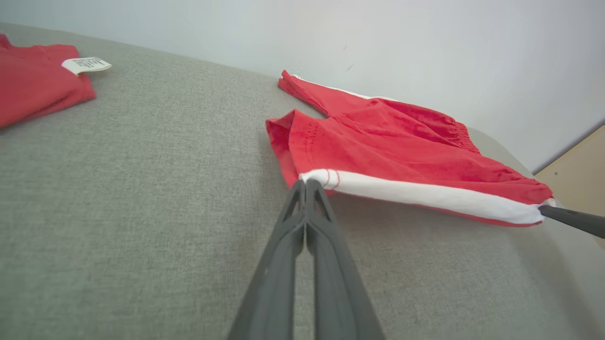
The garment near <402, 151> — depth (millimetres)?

Approximately 266 millimetres.

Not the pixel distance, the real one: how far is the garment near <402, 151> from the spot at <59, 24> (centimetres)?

Best guess: 57.2 centimetres.

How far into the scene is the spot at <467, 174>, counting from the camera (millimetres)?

The camera is 259 millimetres from the spot at <467, 174>.

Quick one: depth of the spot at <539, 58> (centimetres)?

About 61.9 centimetres.

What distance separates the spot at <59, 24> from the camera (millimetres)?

Somewhere near 356 millimetres.

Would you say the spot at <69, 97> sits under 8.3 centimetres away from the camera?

No.

